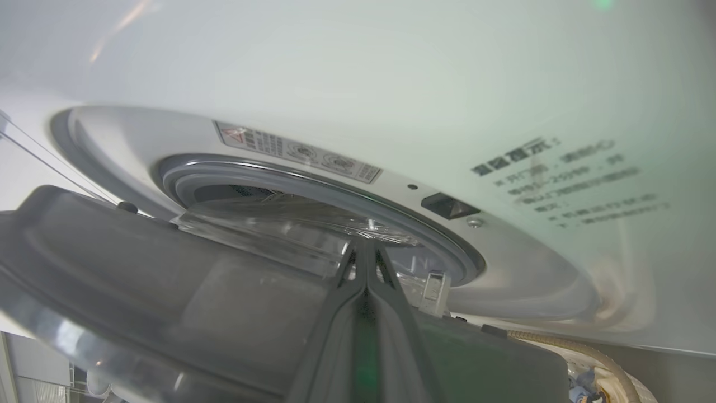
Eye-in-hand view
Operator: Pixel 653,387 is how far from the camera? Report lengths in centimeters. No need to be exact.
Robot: 25 cm
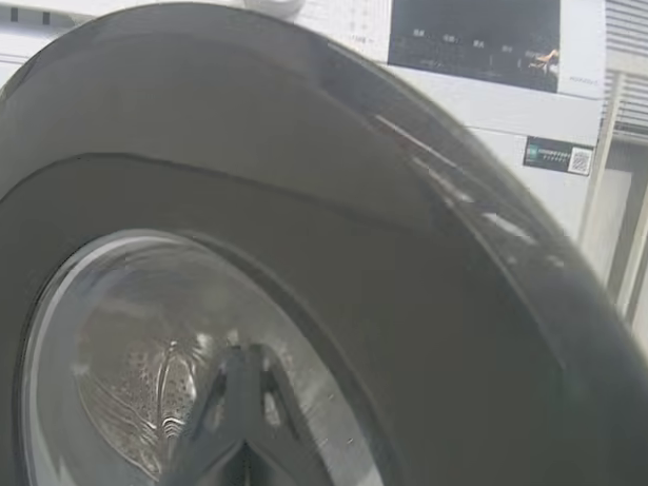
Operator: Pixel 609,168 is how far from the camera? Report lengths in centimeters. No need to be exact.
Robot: 131 cm
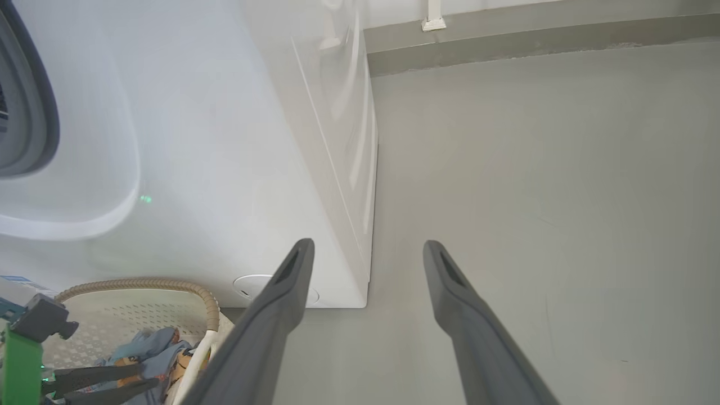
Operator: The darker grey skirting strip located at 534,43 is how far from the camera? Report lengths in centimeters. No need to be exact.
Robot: 71 cm
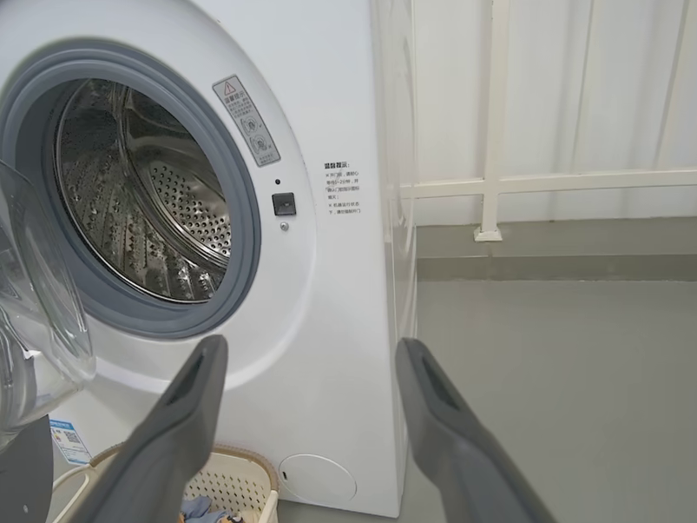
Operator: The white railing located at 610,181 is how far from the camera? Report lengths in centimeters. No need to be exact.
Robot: 106 cm
